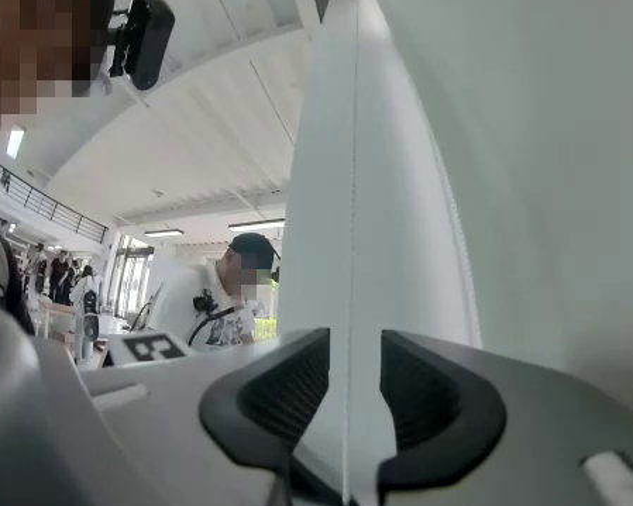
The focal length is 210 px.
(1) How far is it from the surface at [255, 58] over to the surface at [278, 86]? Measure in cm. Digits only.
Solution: 35.6
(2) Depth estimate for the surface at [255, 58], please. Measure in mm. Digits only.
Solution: 1107
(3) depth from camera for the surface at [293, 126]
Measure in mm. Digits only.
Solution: 1863
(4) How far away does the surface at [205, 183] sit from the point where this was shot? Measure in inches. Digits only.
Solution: 113.4
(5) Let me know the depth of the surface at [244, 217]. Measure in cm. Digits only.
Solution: 355.2
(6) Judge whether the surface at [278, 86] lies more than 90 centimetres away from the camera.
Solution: yes
